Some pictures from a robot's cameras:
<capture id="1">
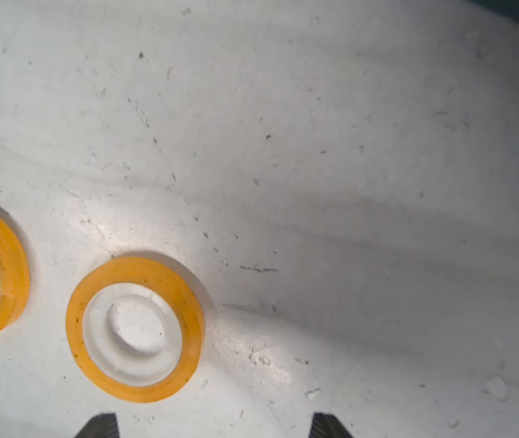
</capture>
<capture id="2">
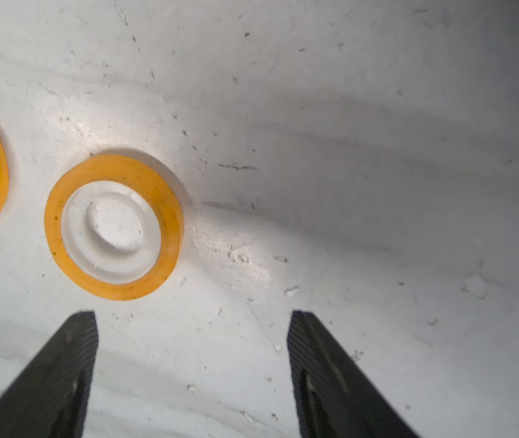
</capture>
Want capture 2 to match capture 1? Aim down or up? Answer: up
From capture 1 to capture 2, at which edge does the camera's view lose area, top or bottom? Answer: top
